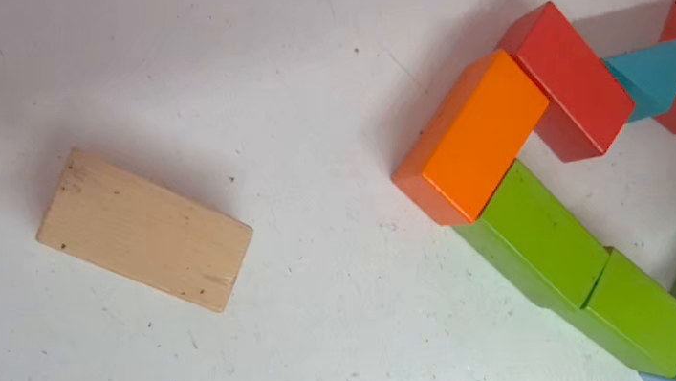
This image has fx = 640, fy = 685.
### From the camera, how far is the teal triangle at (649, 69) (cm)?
Around 27.7 cm.

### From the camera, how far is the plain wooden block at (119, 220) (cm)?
Around 20.0 cm.

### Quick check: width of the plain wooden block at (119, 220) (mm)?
28 mm wide.

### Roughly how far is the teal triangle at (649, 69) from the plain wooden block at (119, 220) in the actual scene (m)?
It comes to 0.221 m.

